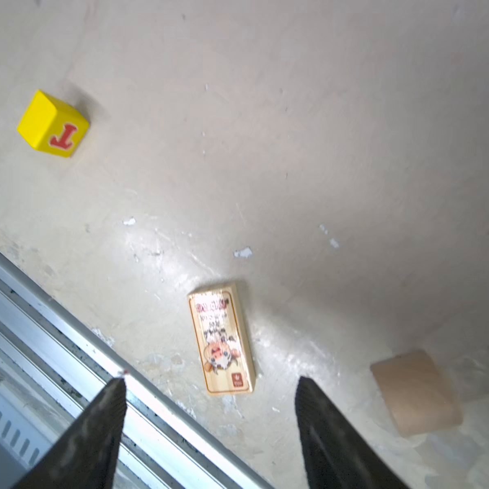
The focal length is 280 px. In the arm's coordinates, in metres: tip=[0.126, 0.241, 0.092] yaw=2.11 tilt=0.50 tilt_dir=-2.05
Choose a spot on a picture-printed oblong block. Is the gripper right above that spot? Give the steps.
Picture-printed oblong block: at (223, 339)
Spot straight below the gripper: (240, 327)
Error right in the picture ≈ -0.009 m
Error up in the picture ≈ -0.007 m
Picture right, in the arm's axes = (cos(yaw), sin(yaw)) = (cos(2.11), sin(2.11)) = (-0.513, 0.858)
Picture up, in the arm's axes = (-sin(yaw), cos(yaw)) = (-0.858, -0.513)
Move = error right × picture right + error up × picture up = -0.009 × (-0.513, 0.858) + (-0.007) × (-0.858, -0.513) = (0.011, -0.004) m
Target = tip + move = (0.126, 0.241) + (0.011, -0.004) = (0.137, 0.237) m
Distance to move = √(0.011² + (-0.004)²) = 0.012 m
Lined up (within 0.02 m)? 0.012 < 0.02, so yes
